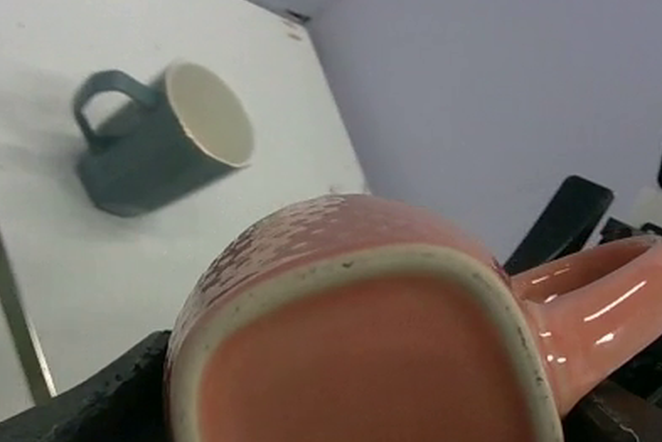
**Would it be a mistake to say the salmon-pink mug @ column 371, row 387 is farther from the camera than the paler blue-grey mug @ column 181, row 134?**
yes

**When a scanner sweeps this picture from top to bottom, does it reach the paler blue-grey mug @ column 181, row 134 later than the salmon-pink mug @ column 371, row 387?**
no

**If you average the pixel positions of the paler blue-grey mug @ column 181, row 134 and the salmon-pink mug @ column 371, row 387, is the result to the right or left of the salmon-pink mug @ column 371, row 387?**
left

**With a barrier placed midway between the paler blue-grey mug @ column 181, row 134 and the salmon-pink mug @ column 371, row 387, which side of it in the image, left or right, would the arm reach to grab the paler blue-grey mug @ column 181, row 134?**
left

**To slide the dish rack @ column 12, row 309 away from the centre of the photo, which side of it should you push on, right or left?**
right

